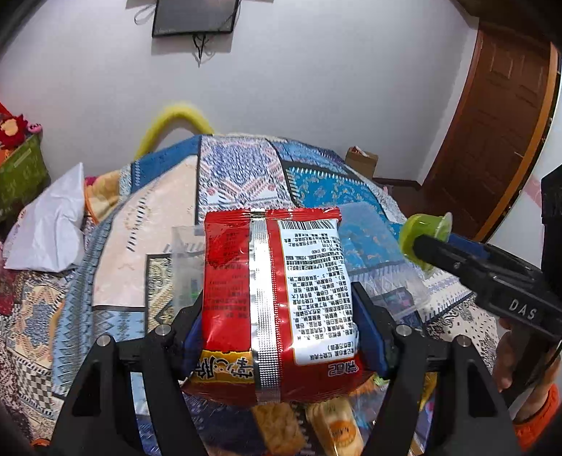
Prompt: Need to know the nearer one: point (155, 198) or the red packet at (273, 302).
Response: red packet at (273, 302)

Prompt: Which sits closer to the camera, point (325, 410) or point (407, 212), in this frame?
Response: point (325, 410)

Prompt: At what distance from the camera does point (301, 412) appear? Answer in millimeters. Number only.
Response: 165

